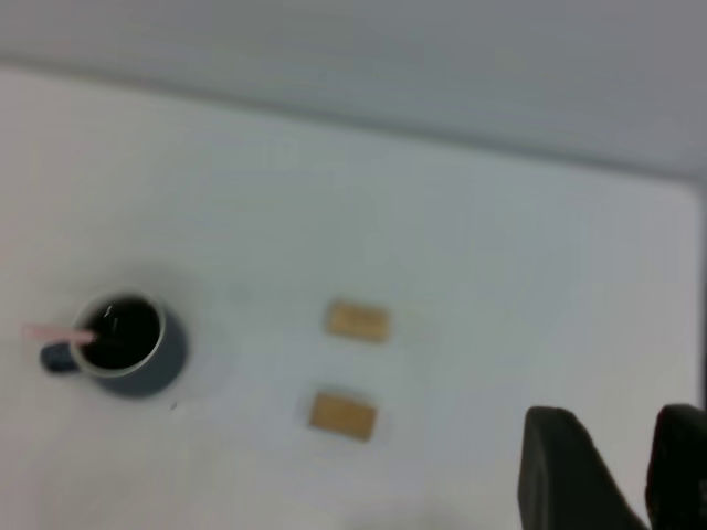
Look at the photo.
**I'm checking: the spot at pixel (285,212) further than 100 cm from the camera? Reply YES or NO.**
NO

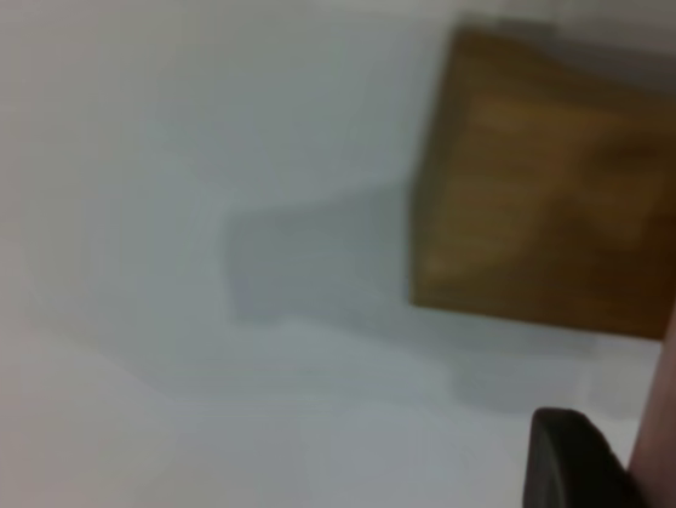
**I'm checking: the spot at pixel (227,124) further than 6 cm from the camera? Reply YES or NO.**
YES

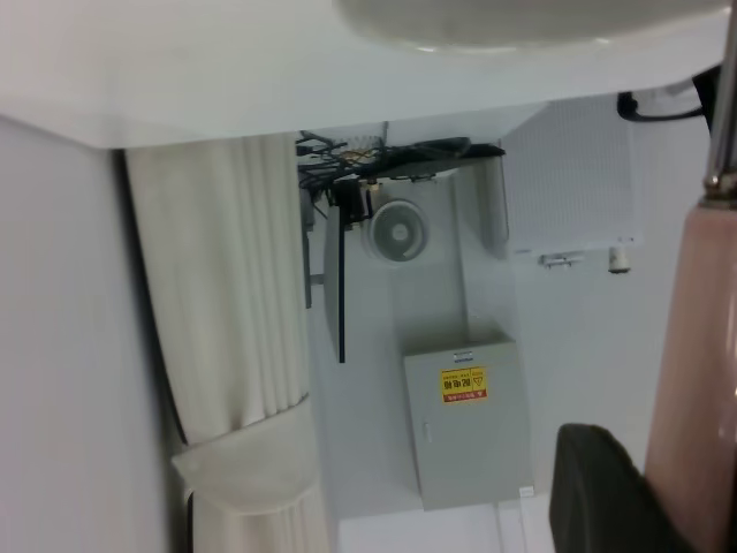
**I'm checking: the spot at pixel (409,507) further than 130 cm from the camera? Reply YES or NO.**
YES

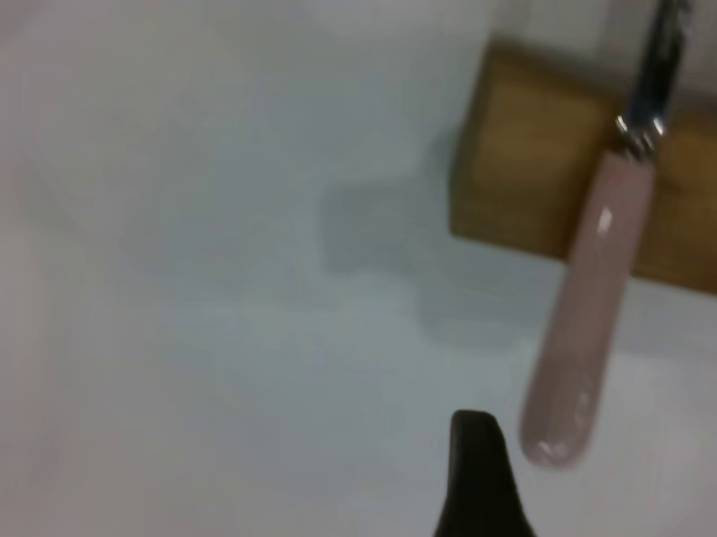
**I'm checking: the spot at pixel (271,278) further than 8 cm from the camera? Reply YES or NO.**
YES

